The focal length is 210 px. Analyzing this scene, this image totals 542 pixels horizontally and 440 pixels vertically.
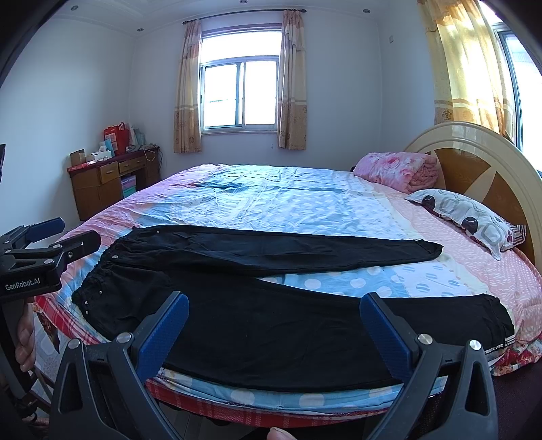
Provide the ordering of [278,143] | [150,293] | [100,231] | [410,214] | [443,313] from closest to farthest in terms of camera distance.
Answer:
[443,313] → [150,293] → [100,231] → [410,214] → [278,143]

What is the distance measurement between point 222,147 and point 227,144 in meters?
0.08

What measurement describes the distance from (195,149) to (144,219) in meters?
2.01

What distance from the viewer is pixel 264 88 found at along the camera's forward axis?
2.09 m

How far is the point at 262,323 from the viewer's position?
29.7 centimetres

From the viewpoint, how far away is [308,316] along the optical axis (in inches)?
12.08

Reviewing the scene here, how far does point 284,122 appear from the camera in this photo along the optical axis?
2066mm

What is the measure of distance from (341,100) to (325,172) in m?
1.33

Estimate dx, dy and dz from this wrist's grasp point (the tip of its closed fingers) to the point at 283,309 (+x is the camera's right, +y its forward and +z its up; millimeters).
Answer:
(16, 190, -87)

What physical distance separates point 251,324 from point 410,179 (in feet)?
4.00

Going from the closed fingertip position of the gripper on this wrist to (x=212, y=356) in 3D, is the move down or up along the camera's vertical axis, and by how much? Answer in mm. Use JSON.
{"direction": "down", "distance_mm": 135}

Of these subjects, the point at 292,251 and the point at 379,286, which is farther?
the point at 292,251

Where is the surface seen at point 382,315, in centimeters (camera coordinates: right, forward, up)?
(5.2, 8.3, -3.9)

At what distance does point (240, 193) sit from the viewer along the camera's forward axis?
0.90 m

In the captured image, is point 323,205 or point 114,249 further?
point 323,205

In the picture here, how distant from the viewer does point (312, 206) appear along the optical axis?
76.2cm

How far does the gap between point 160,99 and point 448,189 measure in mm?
3259

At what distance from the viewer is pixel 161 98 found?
6.729 feet

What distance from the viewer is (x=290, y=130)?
2.09m

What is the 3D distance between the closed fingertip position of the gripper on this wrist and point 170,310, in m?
0.07

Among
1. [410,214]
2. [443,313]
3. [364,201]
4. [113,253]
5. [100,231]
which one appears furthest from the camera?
[364,201]

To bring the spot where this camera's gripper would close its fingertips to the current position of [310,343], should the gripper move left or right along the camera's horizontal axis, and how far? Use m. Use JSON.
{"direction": "right", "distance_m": 0.052}

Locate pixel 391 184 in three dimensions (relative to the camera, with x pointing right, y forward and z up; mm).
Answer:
(725, 1102, 297)

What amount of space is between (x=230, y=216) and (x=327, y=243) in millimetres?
326

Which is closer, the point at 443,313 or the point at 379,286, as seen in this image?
the point at 443,313

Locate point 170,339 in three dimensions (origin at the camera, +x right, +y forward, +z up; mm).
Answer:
(-51, 84, -53)

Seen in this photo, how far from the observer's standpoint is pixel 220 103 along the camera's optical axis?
2195 mm
